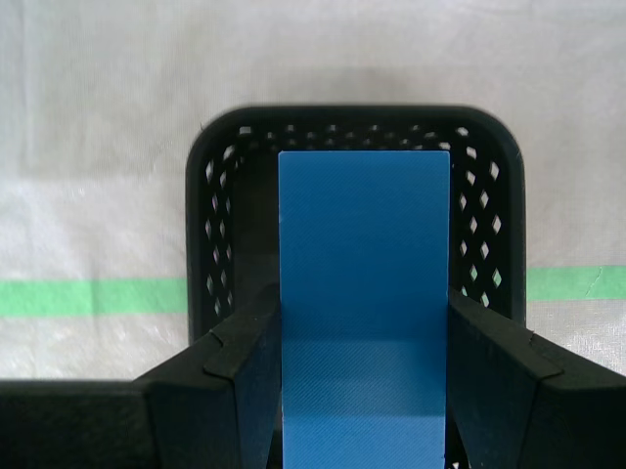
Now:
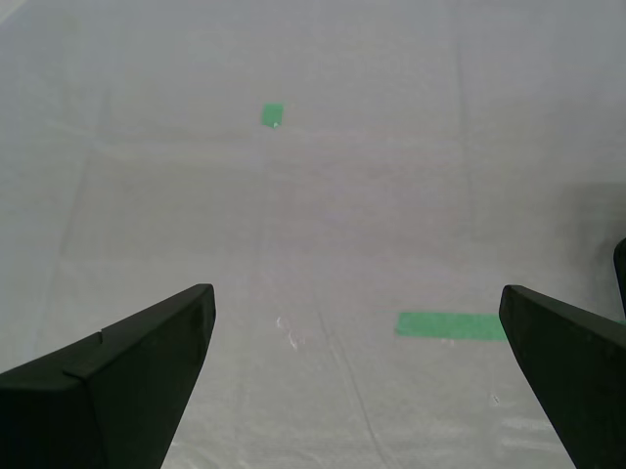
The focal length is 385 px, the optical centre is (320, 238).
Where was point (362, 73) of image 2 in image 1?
out of view
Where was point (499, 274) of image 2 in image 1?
[65, 223]
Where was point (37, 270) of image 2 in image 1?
out of view
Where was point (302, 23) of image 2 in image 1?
out of view
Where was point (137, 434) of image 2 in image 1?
on the gripper
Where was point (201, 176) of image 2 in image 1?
out of view
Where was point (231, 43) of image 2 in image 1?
out of view
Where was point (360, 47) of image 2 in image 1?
out of view
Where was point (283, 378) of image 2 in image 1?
out of view
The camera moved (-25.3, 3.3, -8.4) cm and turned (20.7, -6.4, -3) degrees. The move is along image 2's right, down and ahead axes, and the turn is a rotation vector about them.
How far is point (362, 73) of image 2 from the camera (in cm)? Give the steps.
Match in image 1: out of view, so can't triangulate
Estimated depth: about 36.2 cm
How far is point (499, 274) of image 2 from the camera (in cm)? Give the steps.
Match in image 1: (65, 223)
Lens distortion: small
Without the rotation = (65, 223) rotated by (-20.7, 6.4, 3) degrees = (111, 350)
Disparity in x = 111 - 499 = -388 px
Pixels from centre = 111 - 320 = -209 px
Depth = (focal length * move right - pixels from centre * move ahead) / disparity = (385 * (-25.3) - (-209) * (-8.4)) / (-388) = (-9740.5 - 1755.6) / (-388) = -11496.1 / (-388) = 29.6 cm
